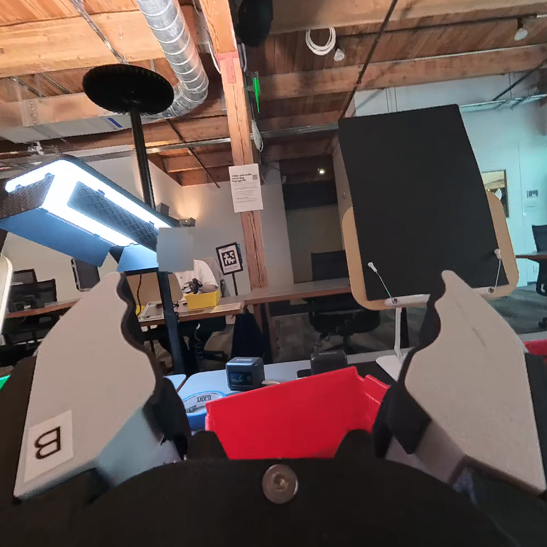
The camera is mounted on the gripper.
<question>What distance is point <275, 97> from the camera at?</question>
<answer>~4118 millimetres.</answer>
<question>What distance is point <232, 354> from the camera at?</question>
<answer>~2353 millimetres.</answer>
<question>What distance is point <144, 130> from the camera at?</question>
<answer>~4661 millimetres.</answer>
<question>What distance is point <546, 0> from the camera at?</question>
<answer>~2785 millimetres.</answer>
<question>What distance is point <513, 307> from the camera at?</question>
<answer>~3575 millimetres.</answer>
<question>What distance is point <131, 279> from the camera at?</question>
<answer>~1877 millimetres.</answer>
